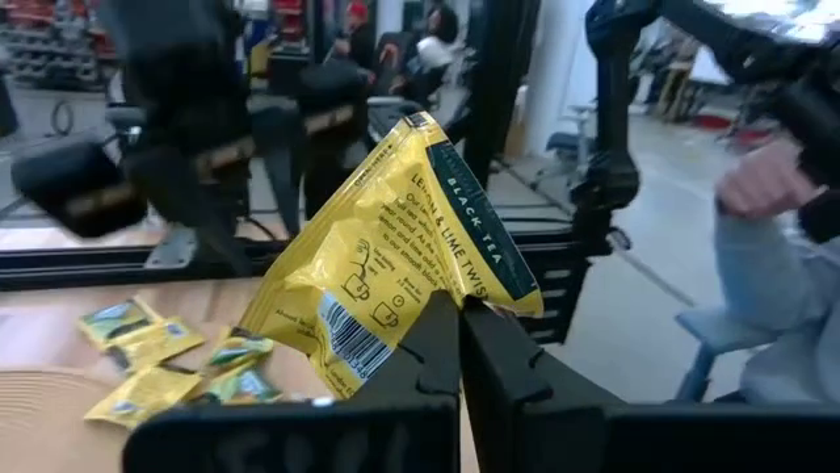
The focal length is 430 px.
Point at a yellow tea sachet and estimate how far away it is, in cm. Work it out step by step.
Position in the image: (407, 237)
Opposite edges: (324, 380), (487, 198)
Apparent span = √((487 − 324)² + (380 − 198)²) = 244 px
True span ≈ 6.4 cm
Distance from the camera = focal length × true span / apparent span = 430 × 6.4 / 244 = 11.3 cm
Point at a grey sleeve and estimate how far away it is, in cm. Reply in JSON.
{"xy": [780, 277], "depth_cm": 58.3}
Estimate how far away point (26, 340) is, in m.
0.443
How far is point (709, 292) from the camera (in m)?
2.296
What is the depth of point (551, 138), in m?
3.746
